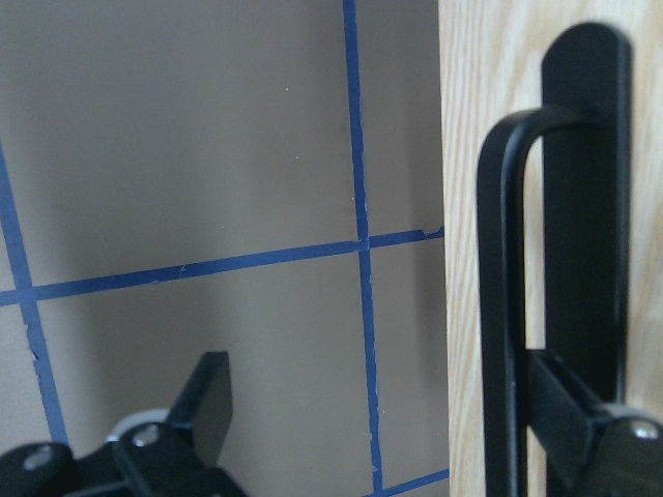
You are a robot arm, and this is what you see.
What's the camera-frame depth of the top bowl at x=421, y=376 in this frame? not found
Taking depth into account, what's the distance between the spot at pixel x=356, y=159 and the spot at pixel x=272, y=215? approximately 78 millimetres
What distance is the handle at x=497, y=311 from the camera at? approximately 138 millimetres
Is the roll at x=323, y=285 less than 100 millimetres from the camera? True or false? not in this picture
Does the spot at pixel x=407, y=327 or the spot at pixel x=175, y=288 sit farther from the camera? the spot at pixel x=407, y=327
